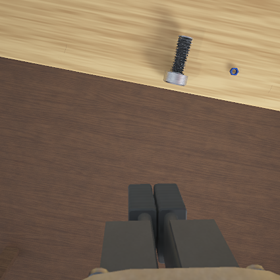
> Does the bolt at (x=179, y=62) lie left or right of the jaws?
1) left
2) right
2
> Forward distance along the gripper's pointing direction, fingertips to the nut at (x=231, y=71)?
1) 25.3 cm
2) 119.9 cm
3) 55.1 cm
1
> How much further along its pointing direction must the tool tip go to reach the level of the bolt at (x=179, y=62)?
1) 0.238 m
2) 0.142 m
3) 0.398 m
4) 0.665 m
1
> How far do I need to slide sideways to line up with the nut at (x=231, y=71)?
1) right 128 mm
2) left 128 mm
1
